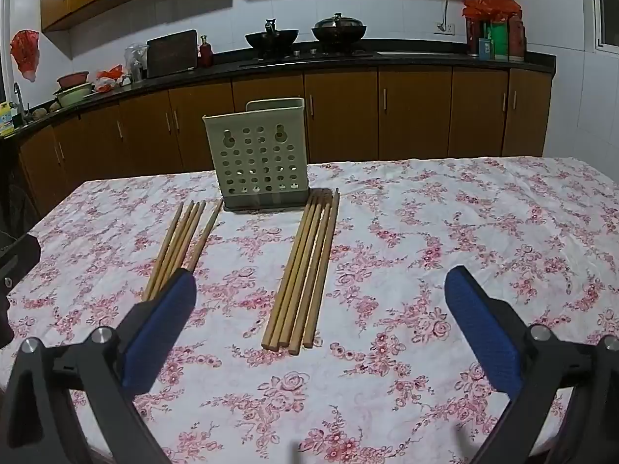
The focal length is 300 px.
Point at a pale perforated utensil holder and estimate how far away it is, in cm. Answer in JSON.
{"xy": [259, 156], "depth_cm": 39.0}
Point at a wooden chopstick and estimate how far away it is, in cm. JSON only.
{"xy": [308, 207], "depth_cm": 41.1}
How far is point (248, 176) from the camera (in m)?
0.40
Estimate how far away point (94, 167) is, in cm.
162.8
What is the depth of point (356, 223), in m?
0.38
